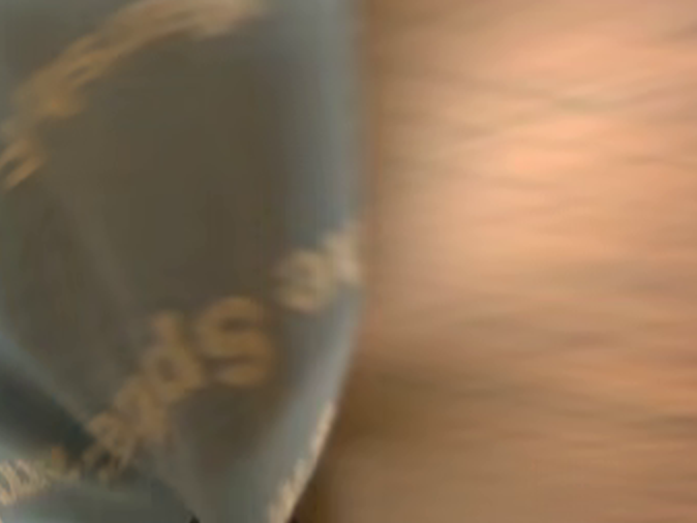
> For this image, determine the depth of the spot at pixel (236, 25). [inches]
4.3 inches
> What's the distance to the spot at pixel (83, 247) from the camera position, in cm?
11.6 centimetres
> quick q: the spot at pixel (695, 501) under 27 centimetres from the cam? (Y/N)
Y
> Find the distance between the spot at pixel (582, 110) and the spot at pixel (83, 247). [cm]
8.5 centimetres
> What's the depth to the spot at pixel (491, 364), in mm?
116 millimetres
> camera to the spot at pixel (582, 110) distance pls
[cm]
11.0 centimetres
